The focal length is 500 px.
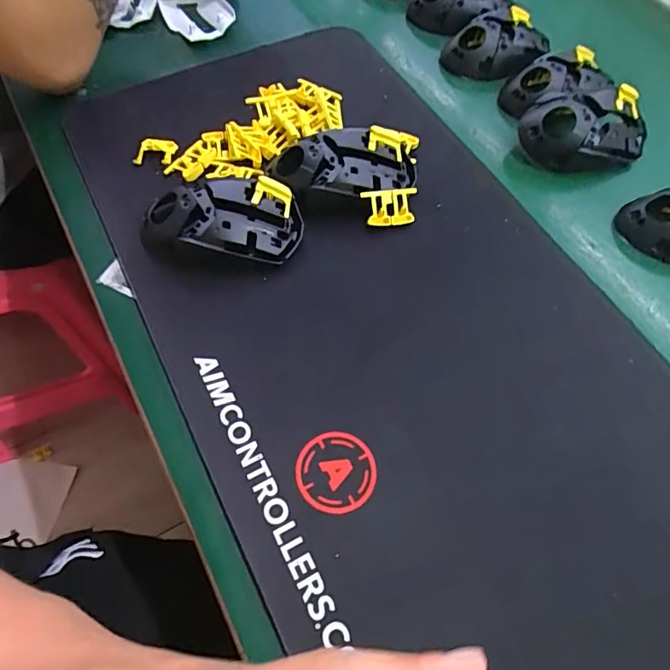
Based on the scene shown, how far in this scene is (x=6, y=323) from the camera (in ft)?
3.712

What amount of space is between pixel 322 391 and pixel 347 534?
10.4cm

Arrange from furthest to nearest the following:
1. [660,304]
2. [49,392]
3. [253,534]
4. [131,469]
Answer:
1. [131,469]
2. [49,392]
3. [660,304]
4. [253,534]

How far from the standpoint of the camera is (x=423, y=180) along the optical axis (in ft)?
1.337

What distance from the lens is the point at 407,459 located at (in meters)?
0.345

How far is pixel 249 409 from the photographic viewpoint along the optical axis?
35.2 cm

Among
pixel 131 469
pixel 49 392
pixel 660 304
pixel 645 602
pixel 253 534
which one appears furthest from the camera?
pixel 131 469

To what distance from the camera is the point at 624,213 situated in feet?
1.357

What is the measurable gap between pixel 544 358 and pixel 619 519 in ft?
0.375

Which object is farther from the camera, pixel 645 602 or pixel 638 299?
pixel 638 299

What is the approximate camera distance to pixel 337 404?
35.9cm

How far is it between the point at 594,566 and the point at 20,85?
58.9 centimetres

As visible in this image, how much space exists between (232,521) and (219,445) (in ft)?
0.146

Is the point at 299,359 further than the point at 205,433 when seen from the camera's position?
Yes

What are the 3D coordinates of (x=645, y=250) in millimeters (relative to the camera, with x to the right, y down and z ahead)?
(247, -67, 400)

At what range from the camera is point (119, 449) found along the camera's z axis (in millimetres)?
1013

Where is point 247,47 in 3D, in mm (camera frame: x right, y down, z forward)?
(-87, -285, 496)

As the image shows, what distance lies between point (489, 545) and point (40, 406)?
0.871 metres

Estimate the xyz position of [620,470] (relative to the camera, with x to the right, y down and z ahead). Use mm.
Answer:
(188, 89, 329)

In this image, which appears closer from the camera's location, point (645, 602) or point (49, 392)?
point (645, 602)

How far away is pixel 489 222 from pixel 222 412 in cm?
24.9

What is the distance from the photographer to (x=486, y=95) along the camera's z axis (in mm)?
508

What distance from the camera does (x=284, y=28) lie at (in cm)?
51.0
